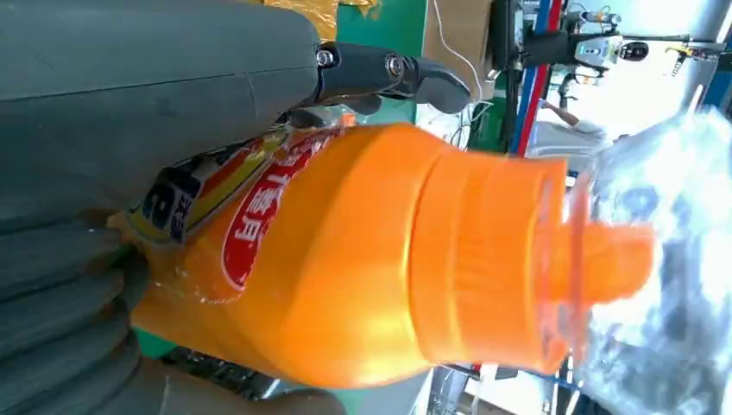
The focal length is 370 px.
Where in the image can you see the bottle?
(362,260)

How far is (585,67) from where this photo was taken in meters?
3.45
